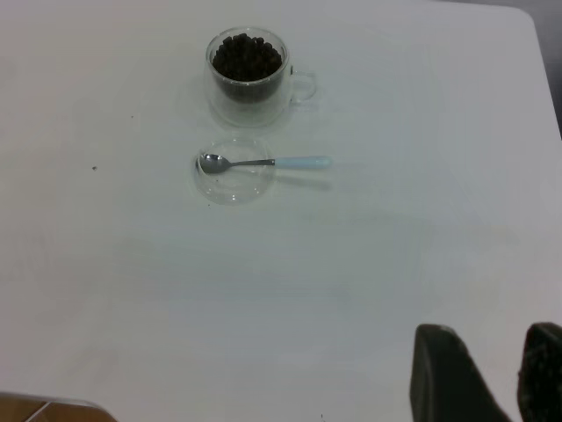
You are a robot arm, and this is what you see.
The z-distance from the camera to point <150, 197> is 21.8in.
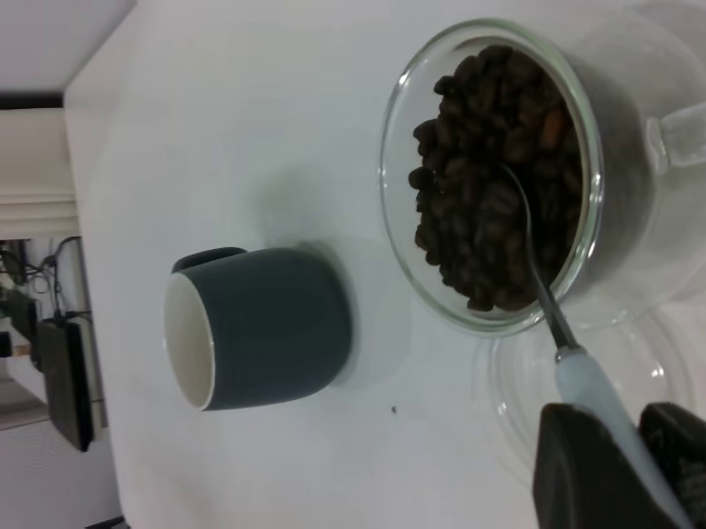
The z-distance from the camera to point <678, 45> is 8.4in.
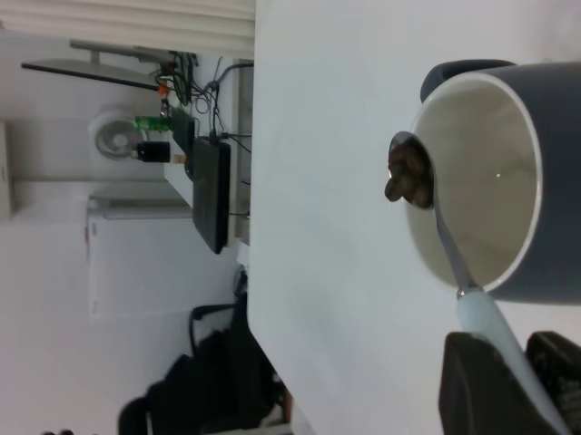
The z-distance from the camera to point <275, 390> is 87.2in.
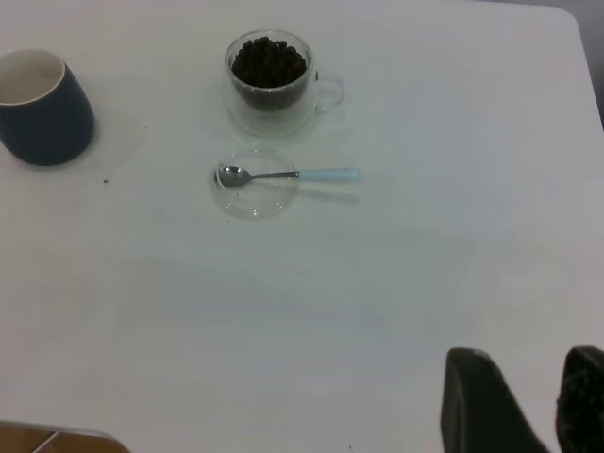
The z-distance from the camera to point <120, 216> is 21.7in.
